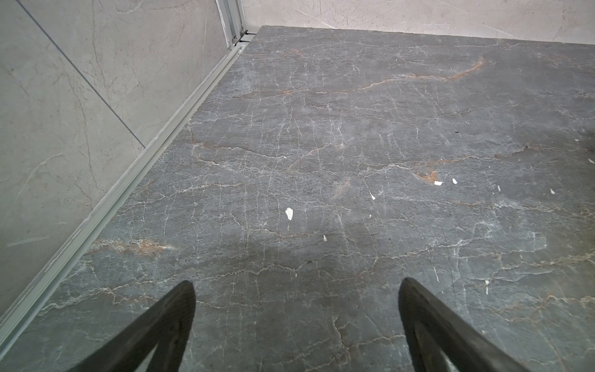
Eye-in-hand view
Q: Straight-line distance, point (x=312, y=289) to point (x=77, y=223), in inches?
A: Around 10.2 in.
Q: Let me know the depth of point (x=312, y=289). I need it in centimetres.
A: Around 14.2 cm.
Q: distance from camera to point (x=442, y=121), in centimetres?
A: Around 22.0 cm.
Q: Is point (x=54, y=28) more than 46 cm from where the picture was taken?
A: Nope.
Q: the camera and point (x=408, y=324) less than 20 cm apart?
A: Yep.
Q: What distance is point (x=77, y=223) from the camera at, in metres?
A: Around 0.222 m.
